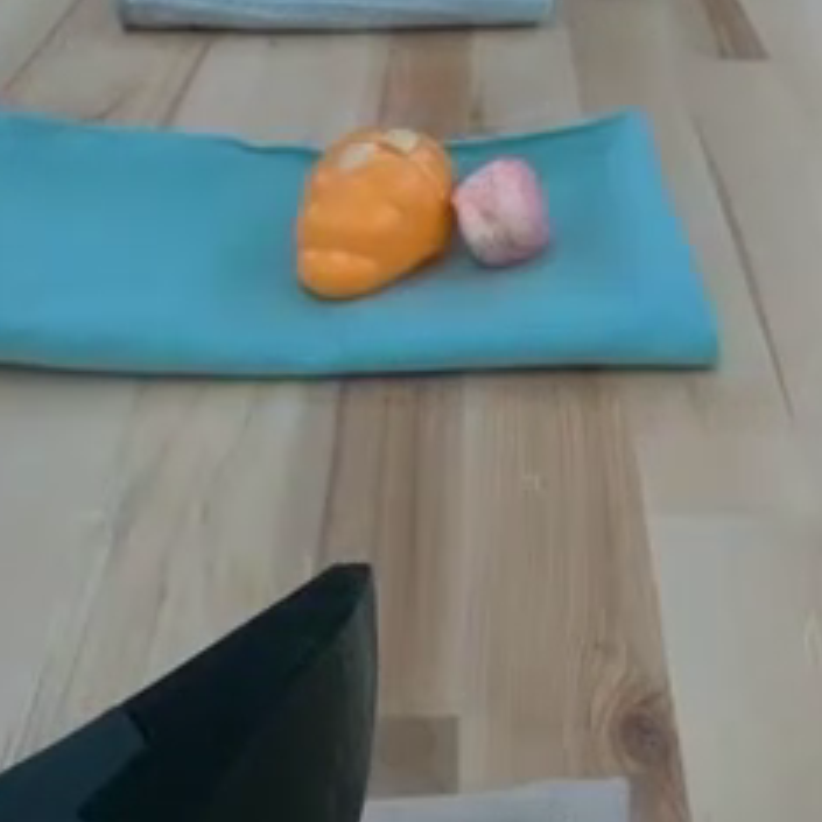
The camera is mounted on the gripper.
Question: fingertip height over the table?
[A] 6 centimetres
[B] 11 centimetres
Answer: [B] 11 centimetres

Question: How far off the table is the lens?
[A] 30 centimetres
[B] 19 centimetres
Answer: [B] 19 centimetres

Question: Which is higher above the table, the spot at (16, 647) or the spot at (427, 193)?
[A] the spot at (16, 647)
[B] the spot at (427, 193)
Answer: [B] the spot at (427, 193)

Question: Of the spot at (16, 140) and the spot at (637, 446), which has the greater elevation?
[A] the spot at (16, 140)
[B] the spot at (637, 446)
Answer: [A] the spot at (16, 140)

